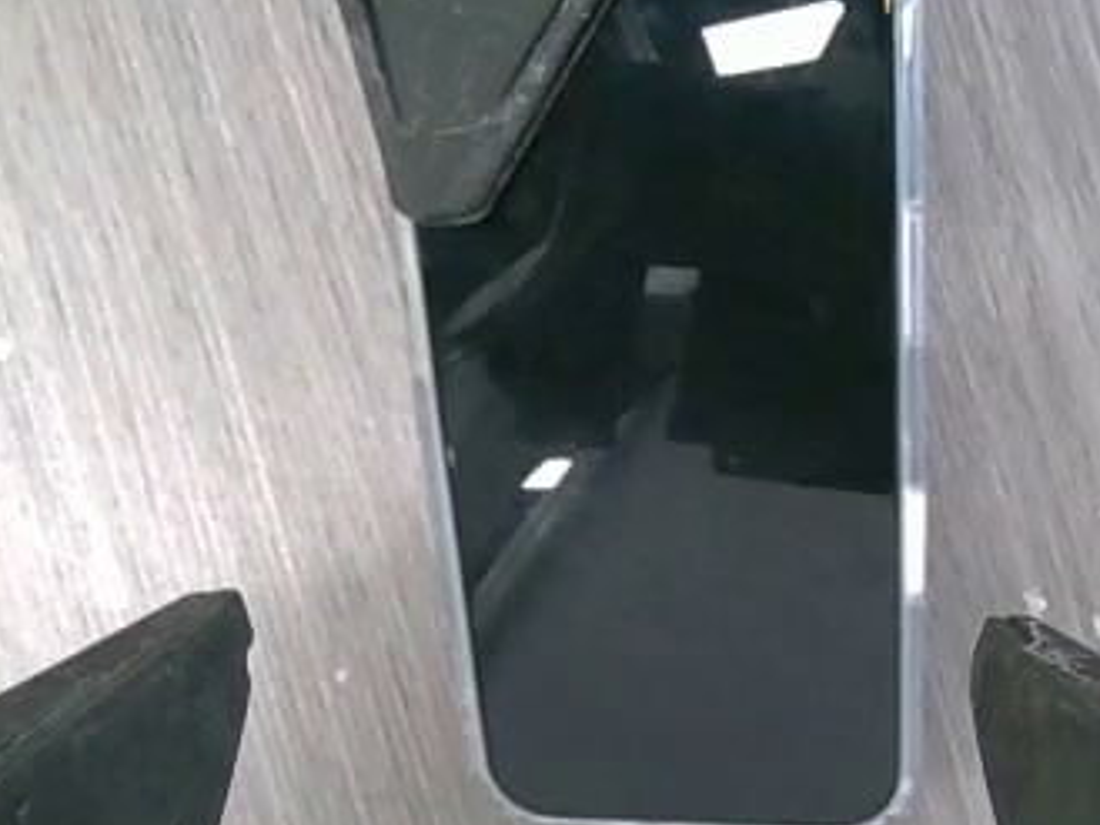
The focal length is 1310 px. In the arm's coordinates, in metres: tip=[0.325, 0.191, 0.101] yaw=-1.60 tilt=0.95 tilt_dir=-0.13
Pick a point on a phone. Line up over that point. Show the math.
Phone: at (677, 312)
Where the gripper would land: (556, 630)
Offset right in the image ~ 0.015 m
Offset up in the image ~ 0.046 m
Image right, in the arm's axes = (cos(yaw), sin(yaw)) = (cos(-1.60), sin(-1.60)) = (-0.029, -1.000)
Image up, in the arm's axes = (-sin(yaw), cos(yaw)) = (1.000, -0.029)
Move = offset right * image right + offset up * image up = 0.015 * (-0.029, -1.000) + 0.046 * (1.000, -0.029) = (0.046, -0.016) m
New position = tip + move = (0.325, 0.191) + (0.046, -0.016) = (0.371, 0.175) m
Distance to move = sqrt(0.046**2 + (-0.016)**2) = 0.049 m
Lined up to begin with (within 0.02 m)? 0.049 >= 0.02, so no
